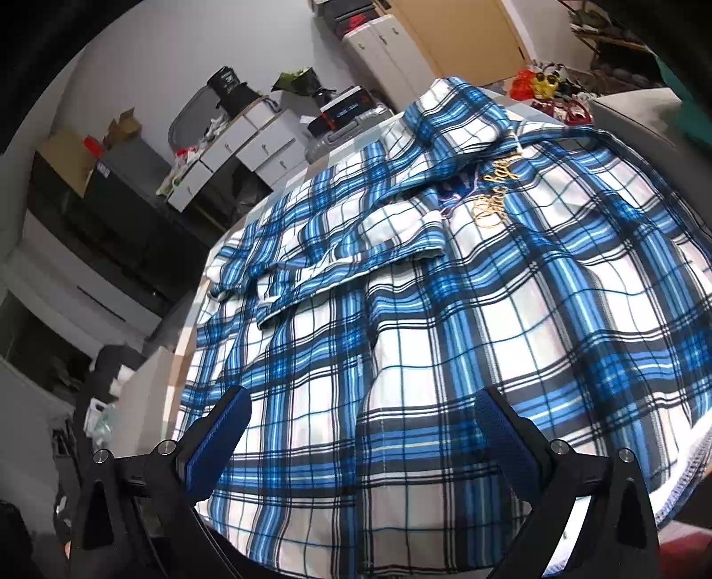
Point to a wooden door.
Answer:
[467, 31]

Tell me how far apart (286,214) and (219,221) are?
176.2cm

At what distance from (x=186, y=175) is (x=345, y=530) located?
1.903m

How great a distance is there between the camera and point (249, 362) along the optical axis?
28.3 centimetres

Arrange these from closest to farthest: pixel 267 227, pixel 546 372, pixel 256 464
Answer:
pixel 546 372 → pixel 256 464 → pixel 267 227

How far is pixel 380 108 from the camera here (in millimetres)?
1026

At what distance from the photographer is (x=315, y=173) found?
53.6 cm

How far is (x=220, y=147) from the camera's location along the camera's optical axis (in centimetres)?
125.5

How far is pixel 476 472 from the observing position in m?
0.114

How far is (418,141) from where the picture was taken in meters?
0.285

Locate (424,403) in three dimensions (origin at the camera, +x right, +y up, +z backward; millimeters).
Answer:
(36, -56, -152)

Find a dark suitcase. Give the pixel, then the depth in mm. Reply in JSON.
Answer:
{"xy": [347, 129], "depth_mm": 1079}

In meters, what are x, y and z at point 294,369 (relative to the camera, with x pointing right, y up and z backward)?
(-0.061, -0.055, -0.232)

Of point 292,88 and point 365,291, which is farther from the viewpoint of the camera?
point 292,88

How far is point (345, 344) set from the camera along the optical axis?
21.8 centimetres

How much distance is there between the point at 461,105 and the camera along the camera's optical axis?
0.779 ft

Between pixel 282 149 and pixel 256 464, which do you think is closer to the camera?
pixel 256 464

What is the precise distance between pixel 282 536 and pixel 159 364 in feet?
1.366

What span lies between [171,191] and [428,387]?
199.7 cm
